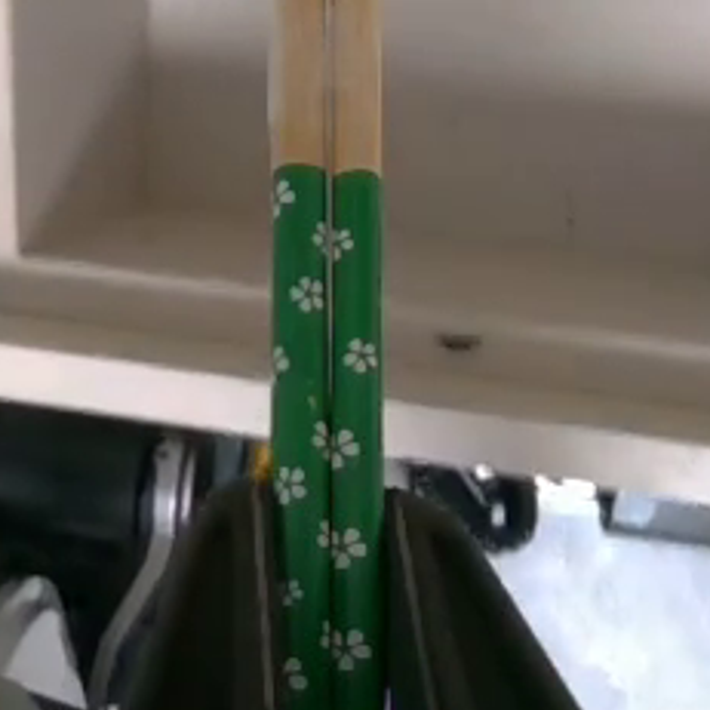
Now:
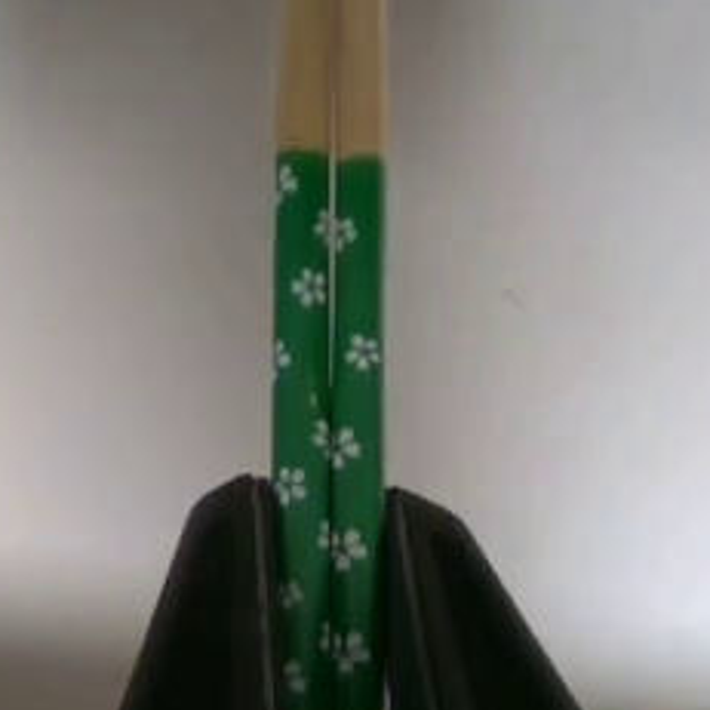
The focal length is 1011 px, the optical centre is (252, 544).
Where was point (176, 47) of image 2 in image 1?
out of view
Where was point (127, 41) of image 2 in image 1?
out of view
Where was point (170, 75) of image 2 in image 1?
out of view
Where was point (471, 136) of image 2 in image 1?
out of view
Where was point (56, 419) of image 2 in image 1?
out of view
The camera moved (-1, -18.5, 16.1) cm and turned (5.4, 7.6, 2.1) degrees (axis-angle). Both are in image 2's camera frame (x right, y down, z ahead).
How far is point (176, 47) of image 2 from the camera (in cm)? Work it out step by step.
Same point in image 1: out of view, so can't triangulate
Depth by eye ≈ 19.8 cm
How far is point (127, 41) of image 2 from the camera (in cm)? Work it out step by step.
Same point in image 1: out of view, so can't triangulate
Depth by eye ≈ 19.8 cm
